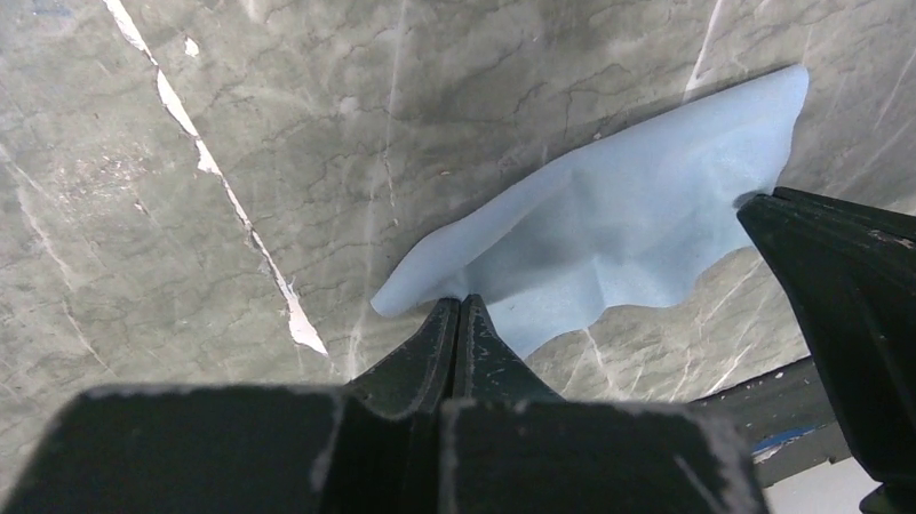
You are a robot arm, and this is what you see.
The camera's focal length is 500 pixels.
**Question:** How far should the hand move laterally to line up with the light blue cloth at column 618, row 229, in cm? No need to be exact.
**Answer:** Roughly 5cm right.

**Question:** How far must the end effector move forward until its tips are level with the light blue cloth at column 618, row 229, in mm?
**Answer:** Around 17mm forward.

